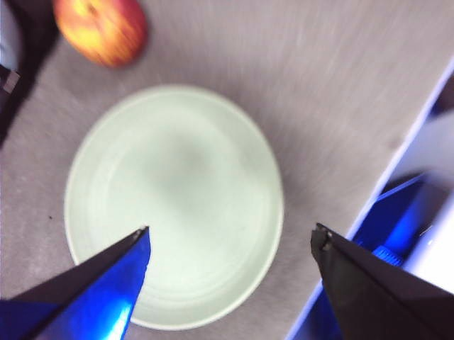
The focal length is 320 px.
Q: Compared with the jaws, is the apple on the left or the right? Reply in plain English.
A: The apple is positioned to the gripper's left.
Q: Compared with the jaws, is the green plate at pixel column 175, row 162 on the left or the right? Reply in plain English.
A: The green plate is positioned to the gripper's left.
Q: How far is the apple in front of your fingers, counting only the direction they point? No need to be exact. Reply in plain English.
A: Along where the gripper points, the separation between its tips and the apple is 7 inches.
Q: Determine the axial distance between the fingertips and the green plate. No need to be exact. Reply in plain English.
A: The green plate lies ahead of the gripper tips, along the gripper axis, by 7 inches.
